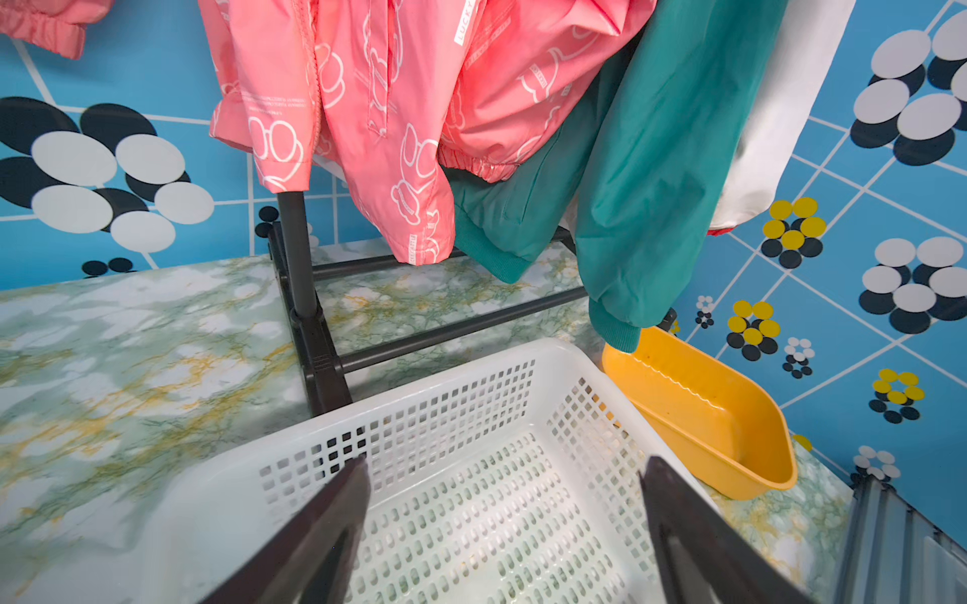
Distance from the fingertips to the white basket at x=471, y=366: 23 cm.
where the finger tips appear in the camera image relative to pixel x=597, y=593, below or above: Above.
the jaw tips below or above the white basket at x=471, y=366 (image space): Below.
